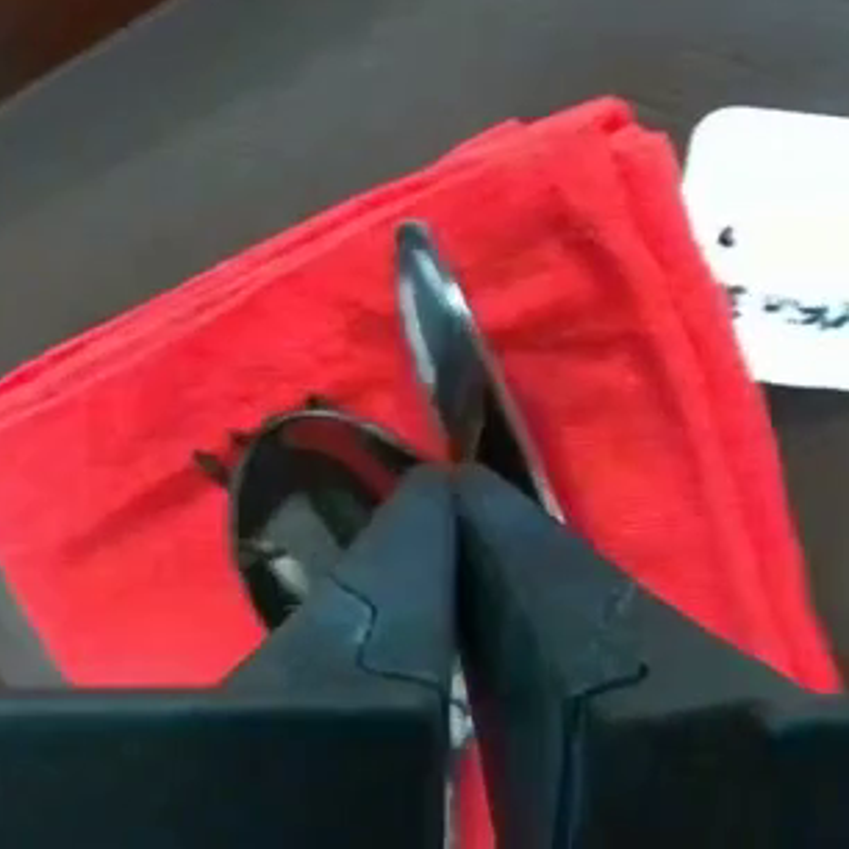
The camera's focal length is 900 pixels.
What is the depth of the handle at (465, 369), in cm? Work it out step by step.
Actual span ≈ 1.0 cm
Edges: (423, 388), (492, 358)
Apparent span = √((492 - 423)² + (388 - 358)²) = 75 px
Depth = focal length · actual span / apparent span = 900 · 1.0 / 75 = 12.0 cm
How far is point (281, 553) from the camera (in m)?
0.134
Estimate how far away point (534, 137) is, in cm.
11.6
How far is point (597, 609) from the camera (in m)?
0.070
